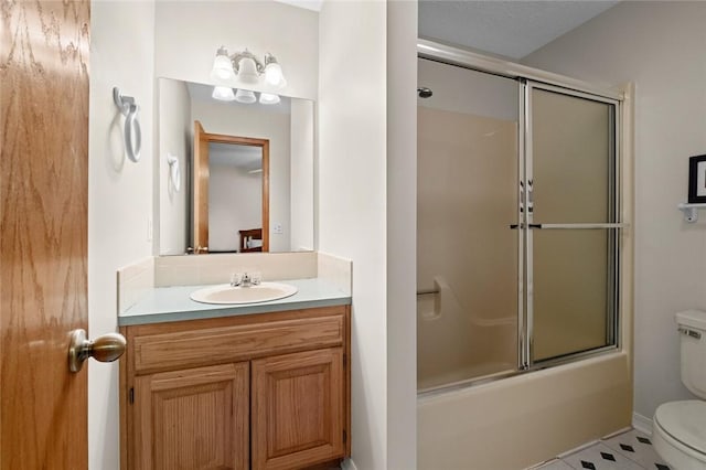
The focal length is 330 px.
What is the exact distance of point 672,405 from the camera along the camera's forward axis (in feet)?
4.79

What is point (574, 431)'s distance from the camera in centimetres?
177

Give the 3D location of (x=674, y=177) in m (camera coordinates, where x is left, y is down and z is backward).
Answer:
(-1.77, -0.32, -1.82)

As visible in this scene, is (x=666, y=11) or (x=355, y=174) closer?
(x=355, y=174)

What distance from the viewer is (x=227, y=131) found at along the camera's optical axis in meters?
1.96

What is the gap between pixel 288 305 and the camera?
1435mm

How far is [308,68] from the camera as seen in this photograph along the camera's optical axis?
2.08 metres

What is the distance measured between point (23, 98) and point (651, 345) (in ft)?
9.00

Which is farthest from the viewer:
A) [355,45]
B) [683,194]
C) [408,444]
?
[683,194]

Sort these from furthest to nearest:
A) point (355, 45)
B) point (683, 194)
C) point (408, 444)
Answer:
point (683, 194) → point (355, 45) → point (408, 444)

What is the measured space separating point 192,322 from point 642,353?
8.10 feet

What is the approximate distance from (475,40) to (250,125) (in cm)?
178

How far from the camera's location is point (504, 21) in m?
2.23

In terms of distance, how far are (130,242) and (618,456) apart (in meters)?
2.60

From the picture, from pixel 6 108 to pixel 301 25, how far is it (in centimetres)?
204

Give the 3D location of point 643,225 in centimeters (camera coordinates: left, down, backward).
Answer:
(-174, -6, -198)

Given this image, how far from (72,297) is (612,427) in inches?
102

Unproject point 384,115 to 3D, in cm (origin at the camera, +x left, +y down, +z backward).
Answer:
(-12, -44, -122)

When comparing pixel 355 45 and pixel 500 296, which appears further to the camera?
pixel 500 296

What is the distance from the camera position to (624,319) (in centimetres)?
203

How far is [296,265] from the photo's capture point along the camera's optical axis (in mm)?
2045

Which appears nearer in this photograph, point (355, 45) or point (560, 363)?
point (355, 45)

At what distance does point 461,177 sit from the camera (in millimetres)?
2098
